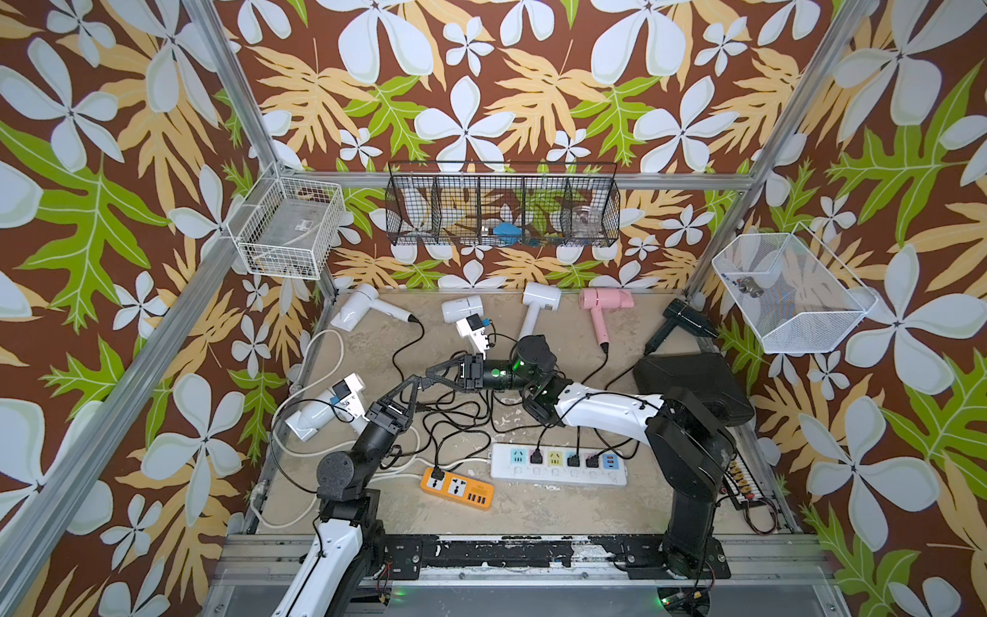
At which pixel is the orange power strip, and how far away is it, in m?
(461, 489), 0.816 m
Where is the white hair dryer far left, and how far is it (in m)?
(358, 302), 1.145 m
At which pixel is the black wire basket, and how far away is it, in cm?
(436, 202), 98.1 cm
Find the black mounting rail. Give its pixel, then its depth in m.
(402, 557), 0.755 m
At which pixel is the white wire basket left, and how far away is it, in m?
(285, 228), 0.865 m
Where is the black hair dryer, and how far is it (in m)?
(678, 313), 1.110 m
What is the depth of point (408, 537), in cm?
79.2
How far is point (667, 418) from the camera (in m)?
0.53
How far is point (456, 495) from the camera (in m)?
0.81
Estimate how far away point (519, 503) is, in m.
0.83
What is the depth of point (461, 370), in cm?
68.0
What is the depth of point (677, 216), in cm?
105.9
